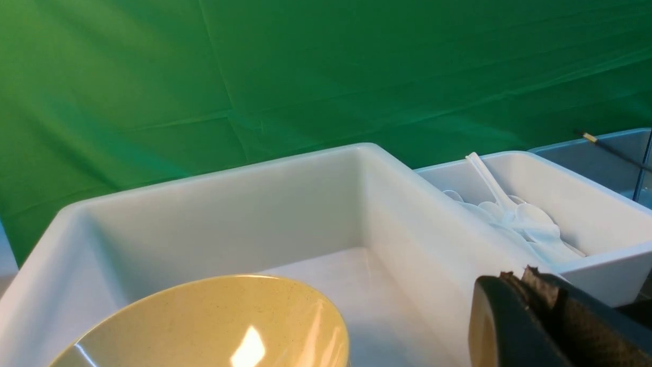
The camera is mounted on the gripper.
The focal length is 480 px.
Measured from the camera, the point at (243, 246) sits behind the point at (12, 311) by 26 cm.
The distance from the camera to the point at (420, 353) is 48 cm.
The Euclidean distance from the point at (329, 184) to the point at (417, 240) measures 17 cm.
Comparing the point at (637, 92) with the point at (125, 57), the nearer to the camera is the point at (125, 57).
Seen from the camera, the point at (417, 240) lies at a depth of 51 cm.
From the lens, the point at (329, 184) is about 64 cm away.
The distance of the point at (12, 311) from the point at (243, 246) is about 29 cm.
